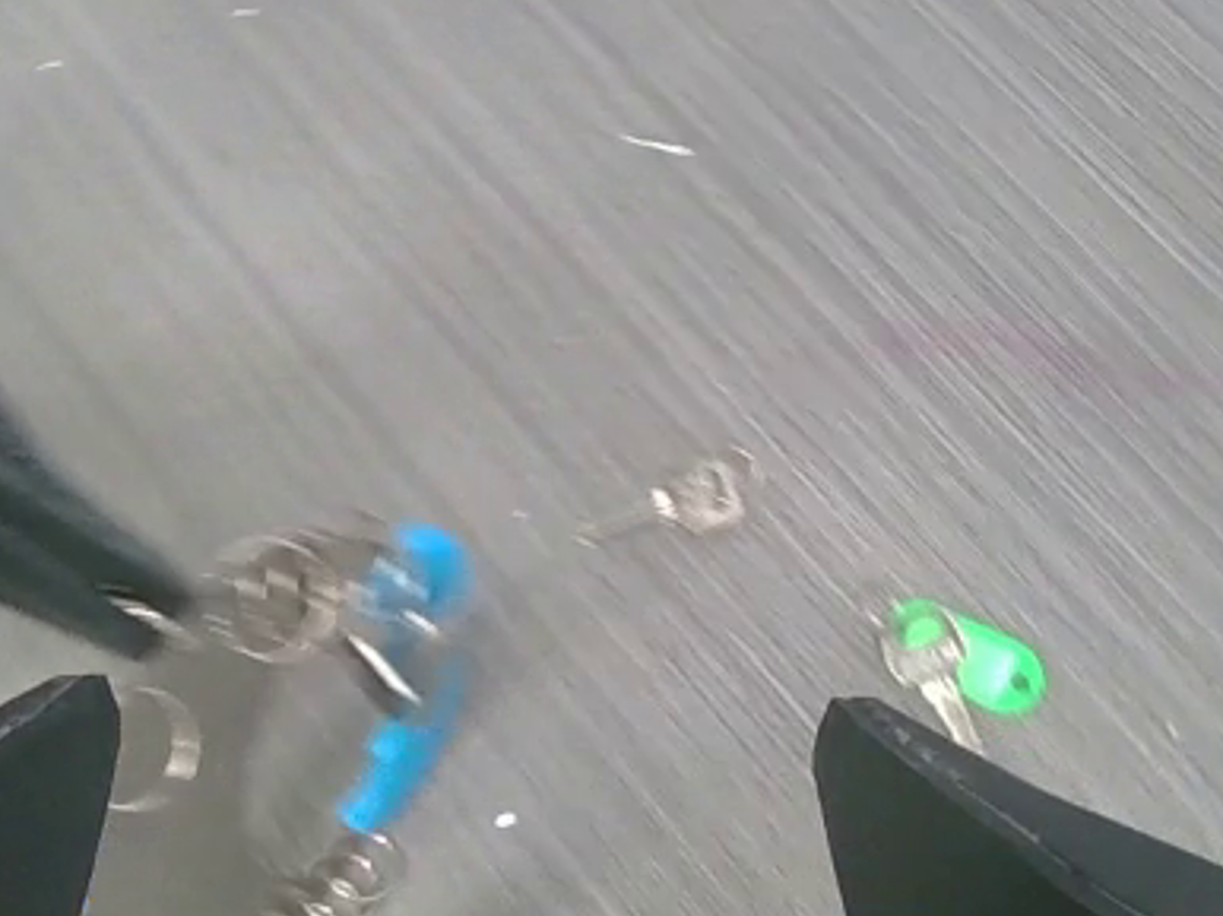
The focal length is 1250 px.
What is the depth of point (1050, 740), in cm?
37.4
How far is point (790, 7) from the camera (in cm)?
45.4
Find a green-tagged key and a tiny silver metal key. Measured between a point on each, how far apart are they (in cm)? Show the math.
Green-tagged key: at (999, 676), depth ≈ 37.8 cm
Tiny silver metal key: at (704, 502), depth ≈ 39.6 cm
Difference in the image plane ≈ 10.2 cm
Depth difference = 39.6 - 37.8 = 1.8 cm
Straight-line distance = sqrt(difference in the image plane^2 + depth difference^2) = sqrt(10.2^2 + 1.8^2) = 10.4 cm
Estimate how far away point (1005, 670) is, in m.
0.378
